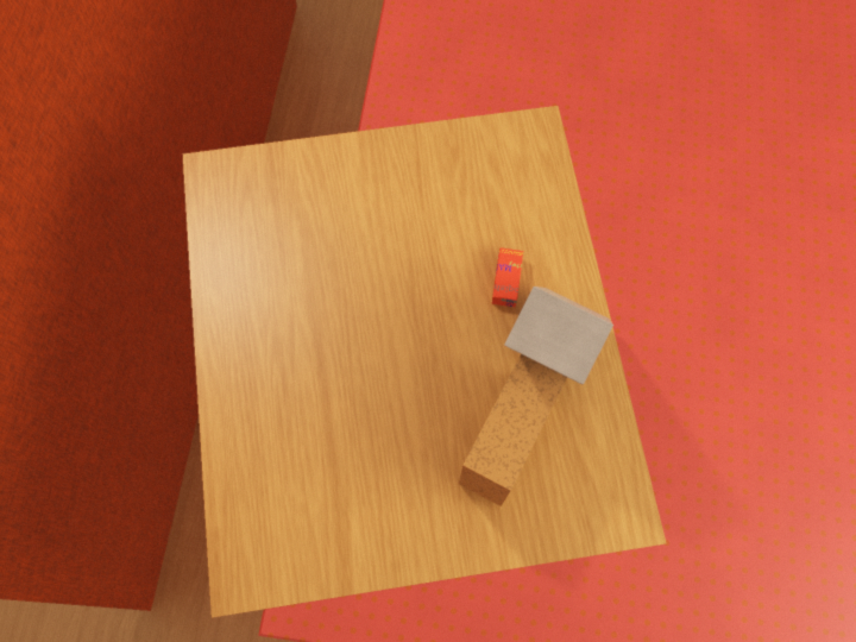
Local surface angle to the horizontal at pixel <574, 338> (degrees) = 25
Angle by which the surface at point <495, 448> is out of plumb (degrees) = 90
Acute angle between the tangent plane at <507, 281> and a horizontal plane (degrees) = 0
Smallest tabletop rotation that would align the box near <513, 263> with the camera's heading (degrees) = 8
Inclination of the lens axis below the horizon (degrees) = 70
